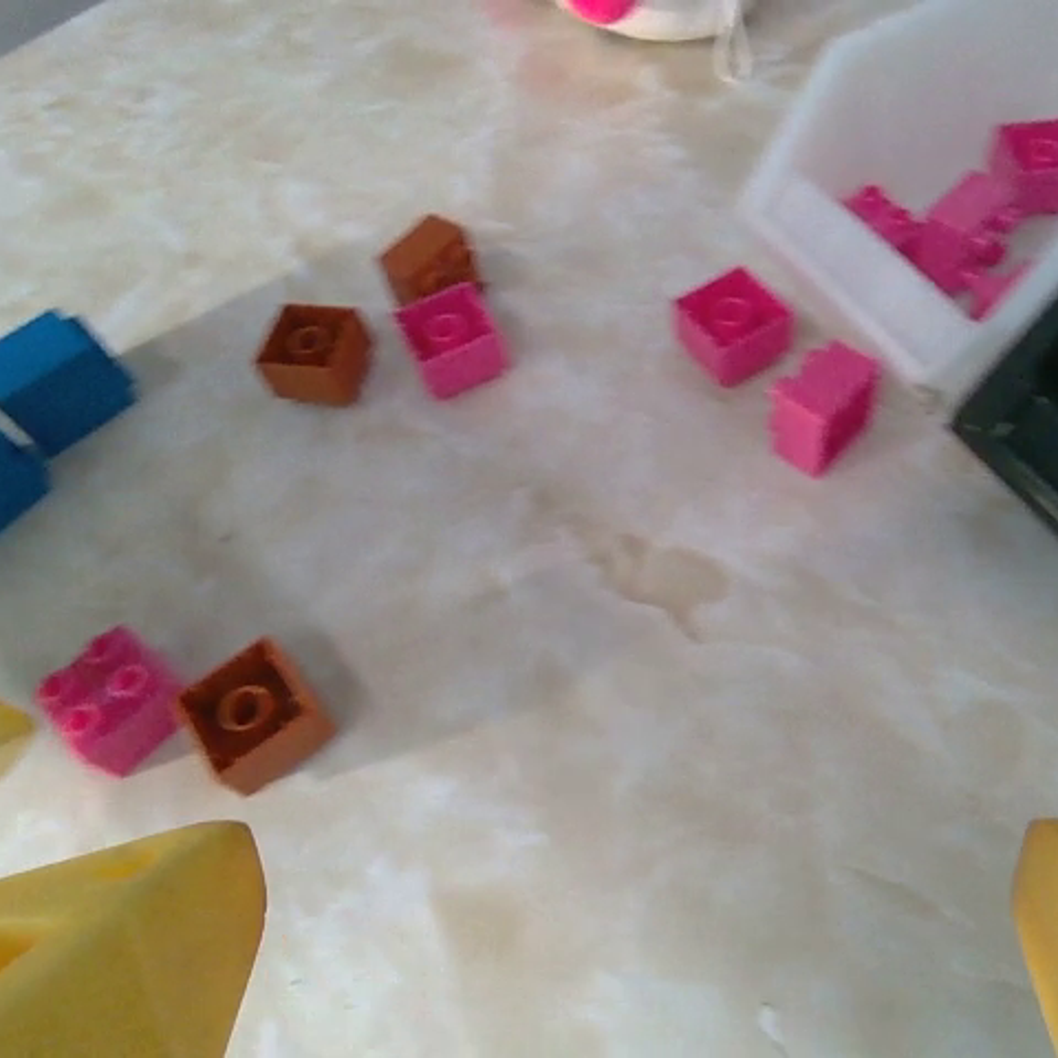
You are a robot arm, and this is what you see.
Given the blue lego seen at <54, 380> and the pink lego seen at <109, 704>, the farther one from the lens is the blue lego.
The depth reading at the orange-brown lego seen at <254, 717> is ten inches.
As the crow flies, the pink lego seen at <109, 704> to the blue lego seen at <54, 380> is five inches.
